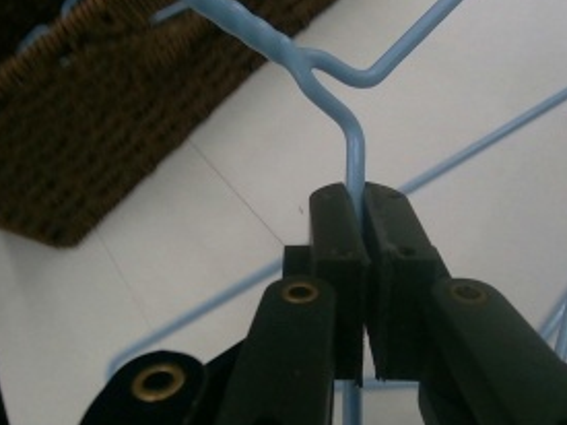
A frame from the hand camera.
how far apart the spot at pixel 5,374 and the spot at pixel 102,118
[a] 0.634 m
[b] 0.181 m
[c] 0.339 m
b
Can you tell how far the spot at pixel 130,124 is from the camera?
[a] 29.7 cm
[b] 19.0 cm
a
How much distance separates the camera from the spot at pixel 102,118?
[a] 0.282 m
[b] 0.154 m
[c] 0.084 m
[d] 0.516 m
a
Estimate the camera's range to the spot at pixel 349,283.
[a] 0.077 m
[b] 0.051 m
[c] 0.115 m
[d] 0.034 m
a
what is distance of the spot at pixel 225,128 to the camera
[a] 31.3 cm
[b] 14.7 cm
a
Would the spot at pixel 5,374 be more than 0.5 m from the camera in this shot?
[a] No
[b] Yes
a
